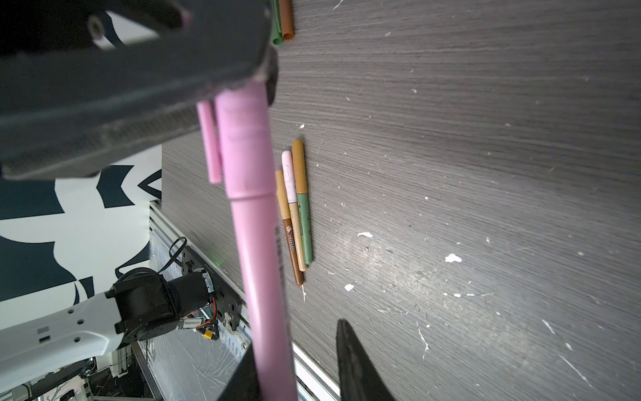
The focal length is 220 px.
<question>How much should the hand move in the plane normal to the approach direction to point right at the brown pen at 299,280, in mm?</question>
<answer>15 millimeters left / 121 millimeters down</answer>
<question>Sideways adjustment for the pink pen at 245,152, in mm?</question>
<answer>16 millimeters left</answer>
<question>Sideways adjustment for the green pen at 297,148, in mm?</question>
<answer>17 millimeters left</answer>
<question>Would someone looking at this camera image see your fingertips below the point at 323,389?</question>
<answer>no</answer>
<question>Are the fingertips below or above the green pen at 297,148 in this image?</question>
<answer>below</answer>
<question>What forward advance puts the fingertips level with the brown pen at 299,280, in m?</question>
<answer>0.150 meters</answer>
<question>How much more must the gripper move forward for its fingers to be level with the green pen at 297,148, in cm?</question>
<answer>19.4 centimeters</answer>
